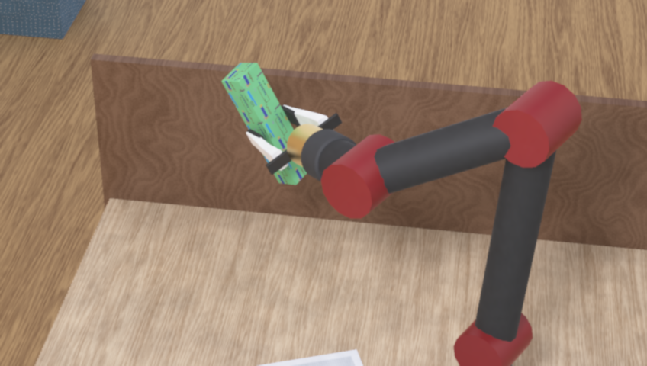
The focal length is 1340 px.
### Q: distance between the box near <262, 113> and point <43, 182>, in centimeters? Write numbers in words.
Two hundred twenty-four centimetres.

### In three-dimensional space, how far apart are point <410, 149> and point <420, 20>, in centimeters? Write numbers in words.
Three hundred twenty-six centimetres.

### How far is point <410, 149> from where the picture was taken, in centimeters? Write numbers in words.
One hundred sixty-eight centimetres.

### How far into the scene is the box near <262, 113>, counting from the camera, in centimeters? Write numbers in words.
One hundred ninety-two centimetres.

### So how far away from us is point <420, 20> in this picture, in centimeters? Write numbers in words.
Four hundred eighty-eight centimetres.

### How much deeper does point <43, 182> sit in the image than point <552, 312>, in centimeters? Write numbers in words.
One hundred eighty-four centimetres.

